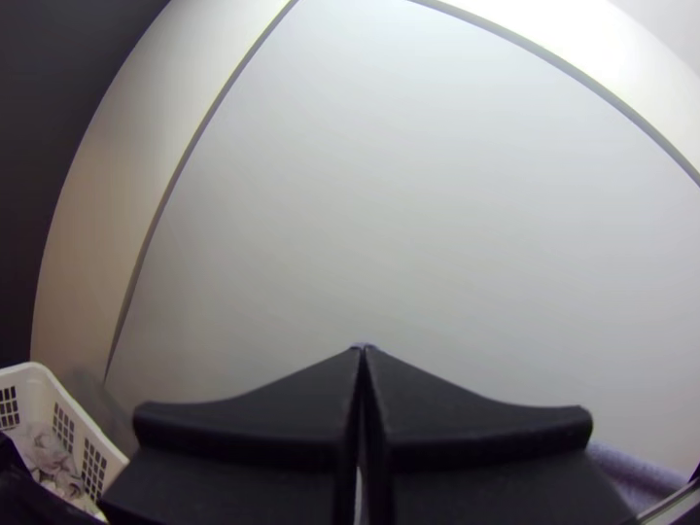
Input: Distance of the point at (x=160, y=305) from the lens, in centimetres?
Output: roughly 76.3 centimetres
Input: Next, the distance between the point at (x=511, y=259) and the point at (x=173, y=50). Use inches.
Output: roughly 45.5 inches
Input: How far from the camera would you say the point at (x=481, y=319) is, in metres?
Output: roughly 0.615 metres
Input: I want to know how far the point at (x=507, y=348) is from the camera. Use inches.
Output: roughly 23.7 inches
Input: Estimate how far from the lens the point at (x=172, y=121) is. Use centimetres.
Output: roughly 79.4 centimetres
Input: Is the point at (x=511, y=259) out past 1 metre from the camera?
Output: nope
